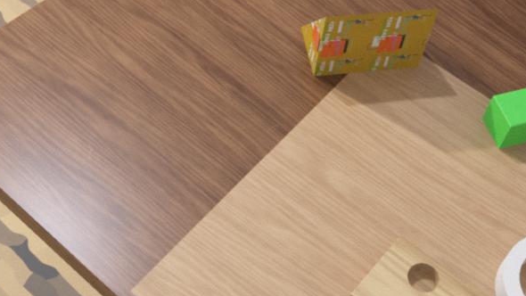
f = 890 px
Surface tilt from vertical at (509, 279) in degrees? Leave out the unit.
90
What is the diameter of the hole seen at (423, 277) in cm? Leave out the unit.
2.9
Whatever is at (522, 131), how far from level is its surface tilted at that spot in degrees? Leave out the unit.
90
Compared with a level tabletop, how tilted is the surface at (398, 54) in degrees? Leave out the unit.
90
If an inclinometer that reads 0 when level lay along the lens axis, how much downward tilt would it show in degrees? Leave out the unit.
55
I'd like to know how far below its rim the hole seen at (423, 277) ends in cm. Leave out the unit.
1.6
